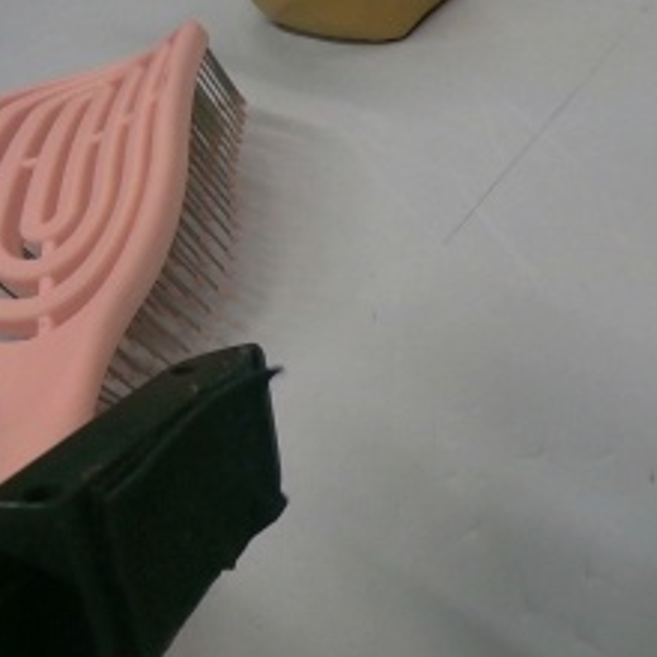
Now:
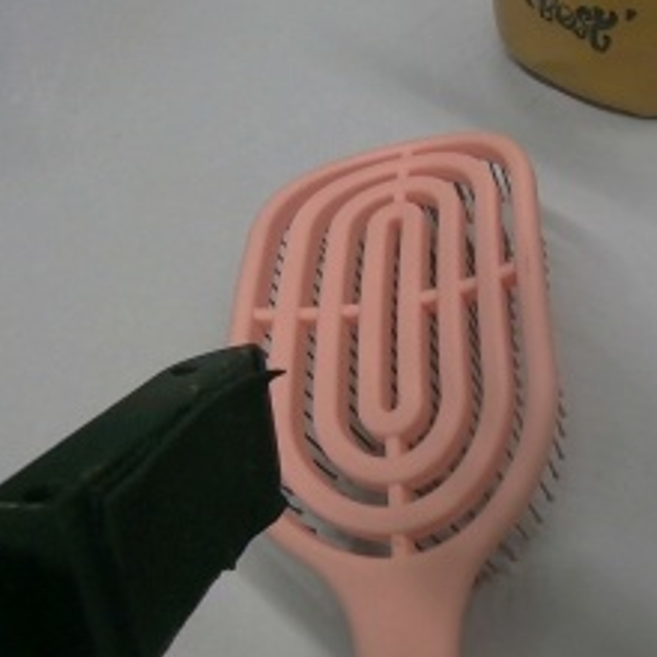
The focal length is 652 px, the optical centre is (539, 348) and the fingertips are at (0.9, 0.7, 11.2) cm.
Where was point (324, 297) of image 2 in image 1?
[5, 158]
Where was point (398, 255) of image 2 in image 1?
[79, 120]
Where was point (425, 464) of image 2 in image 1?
[71, 252]
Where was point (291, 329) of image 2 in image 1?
out of view
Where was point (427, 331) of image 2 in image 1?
[93, 163]
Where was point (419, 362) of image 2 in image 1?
[77, 181]
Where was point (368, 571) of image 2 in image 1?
[11, 351]
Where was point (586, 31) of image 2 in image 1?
out of view
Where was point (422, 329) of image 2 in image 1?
[85, 161]
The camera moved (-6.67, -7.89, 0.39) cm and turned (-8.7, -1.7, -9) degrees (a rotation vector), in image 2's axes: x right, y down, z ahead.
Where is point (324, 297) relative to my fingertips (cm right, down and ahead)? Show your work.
Match in image 1: (5, 158)
Lens distortion: small
With the camera's turn undone = (5, 158) rotated by (8.7, 1.7, 9) degrees = (47, -35)
Shift in y = -35 - 297 = -332 px
Pixels from centre = -35 - 348 = -383 px
Depth = (focal length · move down - pixels from centre · move ahead) / shift = (652 · (-7.89) - (-383) · 0.39) / (-332) = (-5144.28 - (-149.37)) / (-332) = -4994.91 / (-332) = 15.0 cm
Right of the camera = (x - centre x) · depth / focal length = (324 - 539) · 15.0 / 652 = -4.9 cm
Down from the camera = (y - centre y) · depth / focal length = (297 - 348) · 15.0 / 652 = -1.2 cm
From the fingertips = (right, down, depth) - fingertips = (-4.9, -1.2, 15.0) - (0.9, 0.7, 11.2) = (-5.8, -1.9, 3.8) cm
Between the fingers? no
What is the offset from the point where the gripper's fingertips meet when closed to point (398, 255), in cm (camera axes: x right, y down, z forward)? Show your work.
Match in image 1: (79, 120)
Lens distortion: small
With the camera's turn undone = (79, 120) rotated by (8.7, 1.7, 9) degrees = (125, -66)
Shift in y = -66 - 255 = -321 px
Pixels from centre = -66 - 348 = -414 px
Depth = (focal length · move down - pixels from centre · move ahead) / shift = (652 · (-7.89) - (-414) · 0.39) / (-321) = (-5144.28 - (-161.46)) / (-321) = -4982.82 / (-321) = 15.5 cm
Right of the camera = (x - centre x) · depth / focal length = (398 - 539) · 15.5 / 652 = -3.4 cm
Down from the camera = (y - centre y) · depth / focal length = (255 - 348) · 15.5 / 652 = -2.2 cm
From the fingertips = (right, down, depth) - fingertips = (-3.4, -2.2, 15.5) - (0.9, 0.7, 11.2) = (-4.3, -2.9, 4.3) cm
Between the fingers? no
